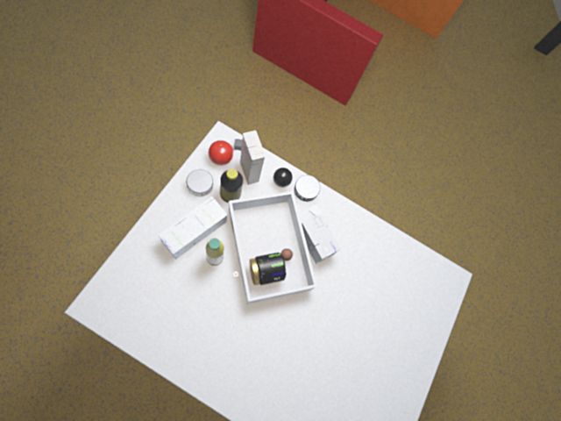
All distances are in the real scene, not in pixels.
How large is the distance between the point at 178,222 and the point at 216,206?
11.8 centimetres

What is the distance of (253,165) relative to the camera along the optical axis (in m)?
1.133

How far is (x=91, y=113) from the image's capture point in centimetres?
226.7

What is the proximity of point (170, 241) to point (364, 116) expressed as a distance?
1.854 metres

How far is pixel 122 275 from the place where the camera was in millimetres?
1106

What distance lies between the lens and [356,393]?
43.01 inches

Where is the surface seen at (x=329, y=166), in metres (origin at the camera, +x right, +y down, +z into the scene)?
(0.302, -0.275, 2.389)

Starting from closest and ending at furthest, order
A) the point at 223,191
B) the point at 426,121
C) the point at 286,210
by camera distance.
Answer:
the point at 223,191 < the point at 286,210 < the point at 426,121

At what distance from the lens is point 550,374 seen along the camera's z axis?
214.7 centimetres

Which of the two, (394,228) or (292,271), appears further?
(394,228)

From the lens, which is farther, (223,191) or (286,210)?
(286,210)

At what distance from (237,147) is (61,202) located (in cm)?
130.3

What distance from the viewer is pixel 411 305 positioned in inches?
47.47

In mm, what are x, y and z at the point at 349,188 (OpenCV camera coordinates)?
(422, -137, 2357)

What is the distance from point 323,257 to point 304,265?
7.4cm

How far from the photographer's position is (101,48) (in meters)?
2.430

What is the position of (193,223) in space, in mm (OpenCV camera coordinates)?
(-253, 37, 1114)

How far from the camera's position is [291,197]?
120.1cm

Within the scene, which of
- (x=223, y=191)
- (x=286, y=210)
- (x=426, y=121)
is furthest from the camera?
(x=426, y=121)

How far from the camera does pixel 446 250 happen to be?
231.2 centimetres

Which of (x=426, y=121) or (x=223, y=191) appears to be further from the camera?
(x=426, y=121)

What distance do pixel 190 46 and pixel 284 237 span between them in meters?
1.864

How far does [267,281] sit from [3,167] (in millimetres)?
1817
